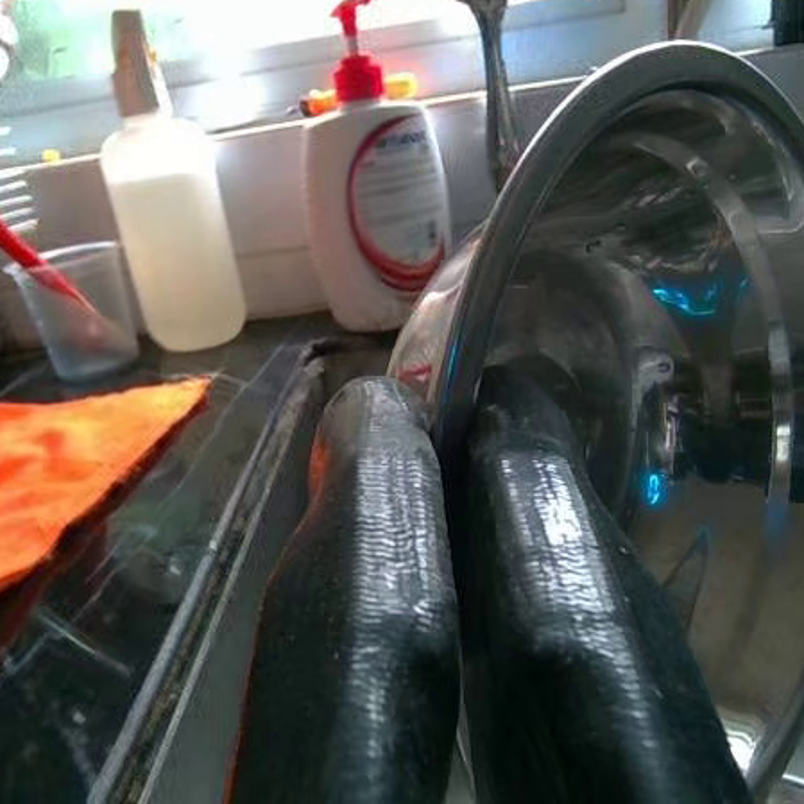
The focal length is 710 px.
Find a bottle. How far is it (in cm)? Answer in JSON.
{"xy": [375, 172], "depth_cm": 41.2}
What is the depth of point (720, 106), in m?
0.135
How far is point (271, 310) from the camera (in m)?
0.510
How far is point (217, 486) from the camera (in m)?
0.297
